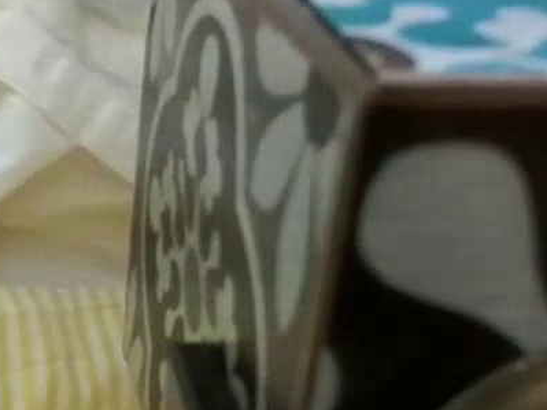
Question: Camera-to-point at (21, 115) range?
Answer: roughly 0.302 metres

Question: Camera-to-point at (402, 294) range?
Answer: roughly 0.121 metres

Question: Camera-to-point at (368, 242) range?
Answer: roughly 0.116 metres

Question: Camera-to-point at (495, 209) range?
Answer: roughly 0.118 metres

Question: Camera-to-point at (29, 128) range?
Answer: roughly 0.302 metres

